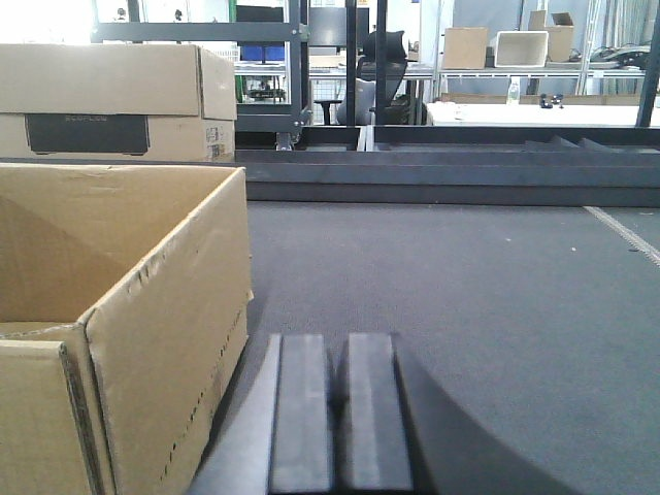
Quick one: depth of the surface at (316, 353)?
A: 3.9 inches B: 2.4 inches C: 1.5 inches
A

Say whether the surface at (380, 186) is located less than 30 inches from the camera that shot this.
A: No B: Yes
A

Quick one: depth of the surface at (228, 464)?
A: 2.8 inches B: 5.3 inches
A

How far does the surface at (474, 216) lie from the point of view of this shot?
A: 14.6 inches B: 36.3 inches C: 23.1 inches
B

Say the depth of the surface at (561, 275).
A: 58.1 inches B: 13.5 inches C: 120.5 inches D: 28.0 inches
D

